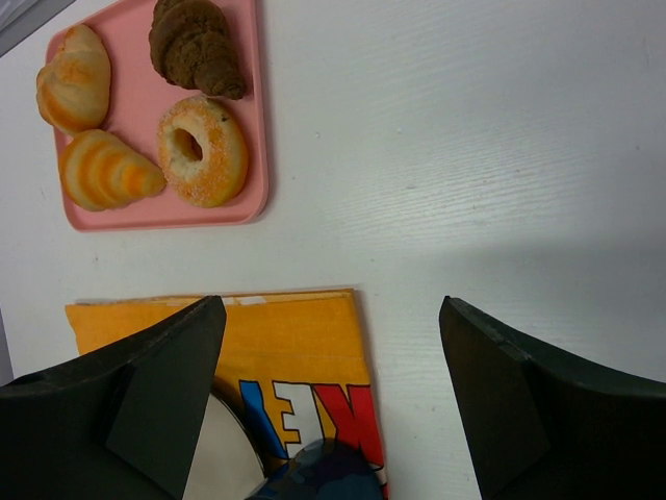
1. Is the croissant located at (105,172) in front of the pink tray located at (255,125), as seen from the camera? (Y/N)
N
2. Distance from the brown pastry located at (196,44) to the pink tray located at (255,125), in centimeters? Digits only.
7.3
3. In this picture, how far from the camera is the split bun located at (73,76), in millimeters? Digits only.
394
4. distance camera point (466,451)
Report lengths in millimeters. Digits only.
282
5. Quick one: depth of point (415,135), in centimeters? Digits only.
27.5
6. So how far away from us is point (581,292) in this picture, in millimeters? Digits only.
236
